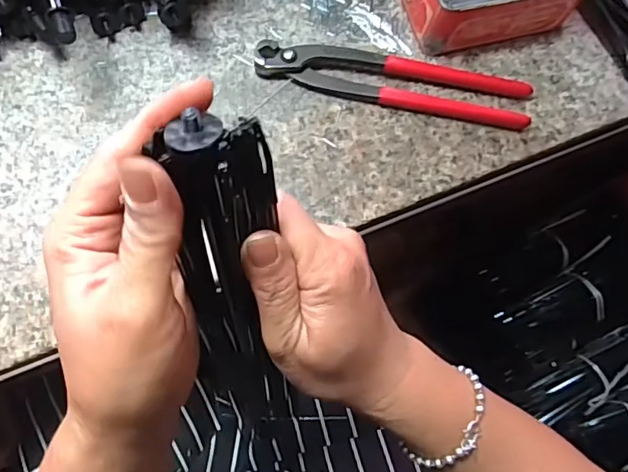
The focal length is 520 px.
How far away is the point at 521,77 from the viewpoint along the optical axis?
0.40m

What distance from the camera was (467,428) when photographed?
26.8cm

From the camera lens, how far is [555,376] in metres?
0.98

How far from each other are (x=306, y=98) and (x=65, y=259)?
0.802ft

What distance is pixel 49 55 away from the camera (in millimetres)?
374

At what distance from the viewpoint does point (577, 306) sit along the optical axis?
97.3 cm

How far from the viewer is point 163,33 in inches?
15.24

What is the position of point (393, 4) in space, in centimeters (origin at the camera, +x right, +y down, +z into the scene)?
(6.0, -17.9, 41.1)

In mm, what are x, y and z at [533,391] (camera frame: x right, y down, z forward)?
(373, 267, 940)

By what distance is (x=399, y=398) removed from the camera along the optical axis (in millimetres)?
255

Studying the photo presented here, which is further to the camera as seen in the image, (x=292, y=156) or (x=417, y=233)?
(x=417, y=233)

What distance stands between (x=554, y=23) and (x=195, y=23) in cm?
26.7

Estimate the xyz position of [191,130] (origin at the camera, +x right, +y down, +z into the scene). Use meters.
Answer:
(-0.041, -0.035, 0.170)

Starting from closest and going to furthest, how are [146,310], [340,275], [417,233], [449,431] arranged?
[146,310]
[340,275]
[449,431]
[417,233]

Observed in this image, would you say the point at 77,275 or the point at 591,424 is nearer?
the point at 77,275

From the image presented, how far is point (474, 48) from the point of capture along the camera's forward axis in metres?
0.40

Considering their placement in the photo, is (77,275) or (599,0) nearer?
(77,275)

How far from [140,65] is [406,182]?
21.2 centimetres

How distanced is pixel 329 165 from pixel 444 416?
0.597 feet

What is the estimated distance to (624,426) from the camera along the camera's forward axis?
0.98 m

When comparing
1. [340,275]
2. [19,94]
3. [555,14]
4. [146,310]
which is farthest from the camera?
[555,14]

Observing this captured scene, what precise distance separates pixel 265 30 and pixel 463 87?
15.4cm

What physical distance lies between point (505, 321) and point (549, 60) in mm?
626
